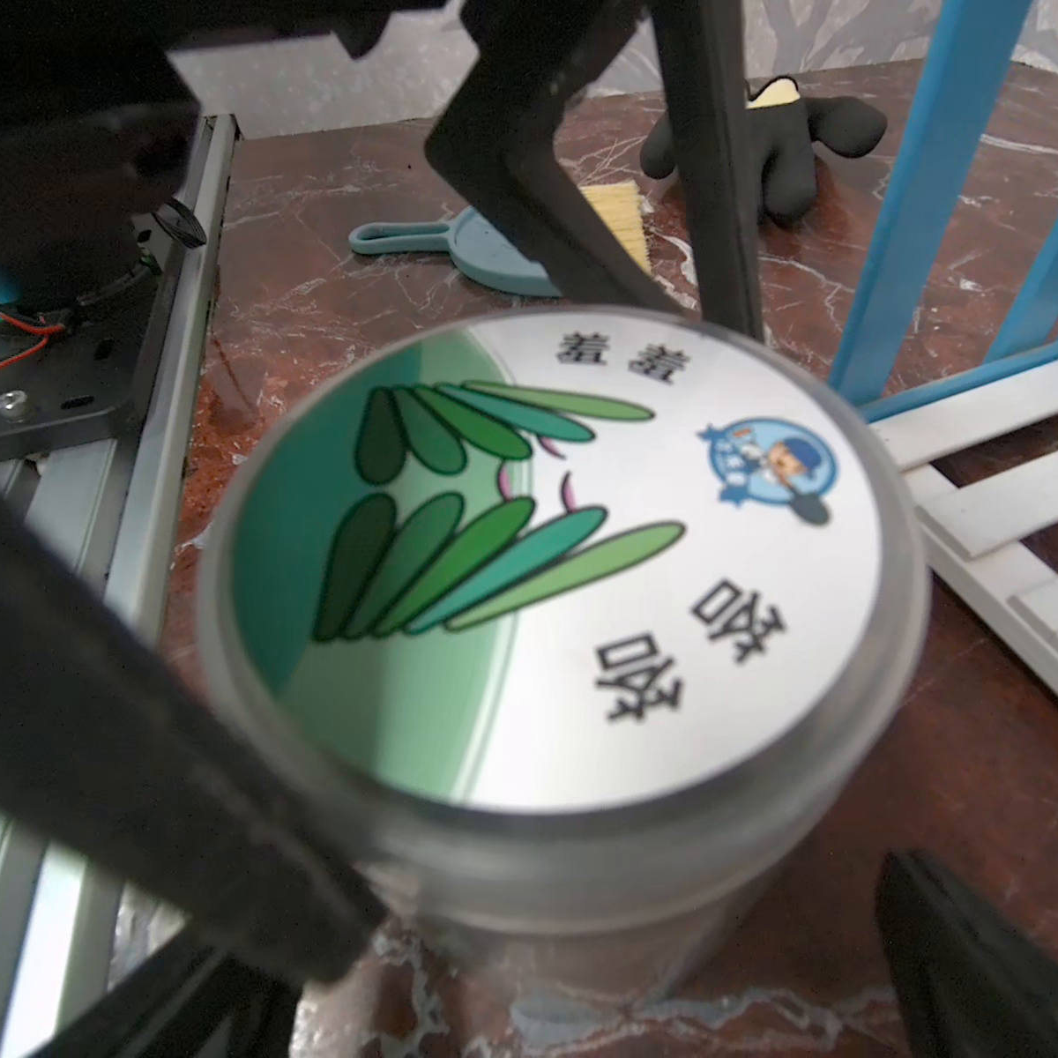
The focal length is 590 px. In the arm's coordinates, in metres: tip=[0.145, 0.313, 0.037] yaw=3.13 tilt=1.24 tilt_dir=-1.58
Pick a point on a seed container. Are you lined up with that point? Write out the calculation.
Seed container: at (558, 569)
Going straight down, the gripper lands at: (600, 873)
Gap right in the image ≈ -0.003 m
Gap up in the image ≈ 0.011 m
Image right, in the arm's axes = (cos(yaw), sin(yaw)) = (cos(3.13), sin(3.13)) = (-1.000, 0.012)
Image up, in the arm's axes = (-sin(yaw), cos(yaw)) = (-0.012, -1.000)
Move = gap right × image right + gap up × image up = -0.003 × (-1.000, 0.012) + 0.011 × (-0.012, -1.000) = (0.003, -0.011) m
Target = tip + move = (0.145, 0.313) + (0.003, -0.011) = (0.148, 0.302) m
Length of the move = √(0.003² + (-0.011)²) = 0.011 m
Lined up (within 0.02 m)? 0.011 < 0.02, so yes
